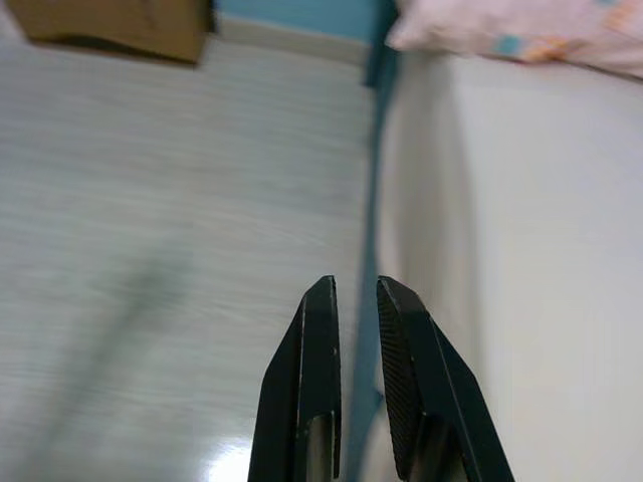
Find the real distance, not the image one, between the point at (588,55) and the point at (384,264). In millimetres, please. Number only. 403
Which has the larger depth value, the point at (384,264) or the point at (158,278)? point at (158,278)
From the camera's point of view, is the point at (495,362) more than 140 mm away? yes
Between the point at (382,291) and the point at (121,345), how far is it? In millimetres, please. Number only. 827
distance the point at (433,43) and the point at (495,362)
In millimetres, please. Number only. 410
